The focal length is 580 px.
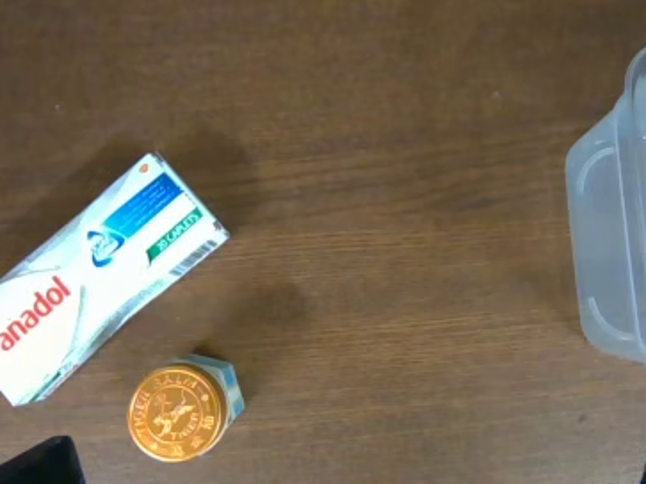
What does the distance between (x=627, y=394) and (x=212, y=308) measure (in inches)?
8.47

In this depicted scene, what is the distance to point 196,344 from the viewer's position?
0.29m

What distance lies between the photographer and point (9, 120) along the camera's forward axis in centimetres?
31.1

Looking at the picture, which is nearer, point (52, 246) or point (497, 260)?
point (52, 246)

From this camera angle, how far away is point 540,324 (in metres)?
0.29

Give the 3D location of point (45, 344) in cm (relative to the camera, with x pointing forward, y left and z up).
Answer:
(26.4, 12.3, -4.6)

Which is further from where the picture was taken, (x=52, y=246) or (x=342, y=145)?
(x=342, y=145)

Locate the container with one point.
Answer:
[607,260]

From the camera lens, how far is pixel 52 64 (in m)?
0.32

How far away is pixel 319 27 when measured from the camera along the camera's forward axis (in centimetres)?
31.2

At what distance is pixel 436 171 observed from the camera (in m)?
0.30

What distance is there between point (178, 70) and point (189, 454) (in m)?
0.19

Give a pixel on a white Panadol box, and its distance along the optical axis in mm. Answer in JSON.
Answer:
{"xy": [82, 278], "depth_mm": 263}

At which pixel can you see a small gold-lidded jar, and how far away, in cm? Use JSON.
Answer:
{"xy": [178, 410], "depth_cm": 23.8}

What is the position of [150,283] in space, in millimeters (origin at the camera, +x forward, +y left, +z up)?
(269, 78, -19)

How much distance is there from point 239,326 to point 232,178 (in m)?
0.07

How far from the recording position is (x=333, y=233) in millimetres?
297

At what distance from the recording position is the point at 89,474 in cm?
28.7

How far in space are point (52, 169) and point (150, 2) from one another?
0.10 meters
